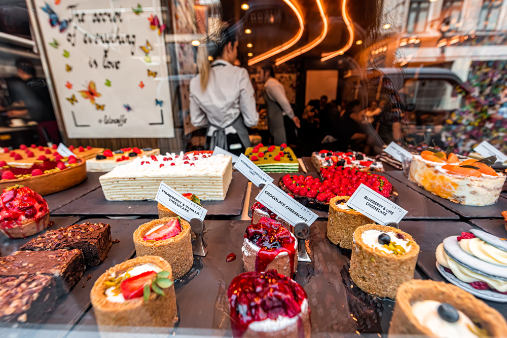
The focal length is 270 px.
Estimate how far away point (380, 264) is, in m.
0.29
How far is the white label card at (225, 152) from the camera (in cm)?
65.8
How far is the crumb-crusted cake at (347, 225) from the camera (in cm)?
36.8
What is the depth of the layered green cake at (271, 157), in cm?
73.9
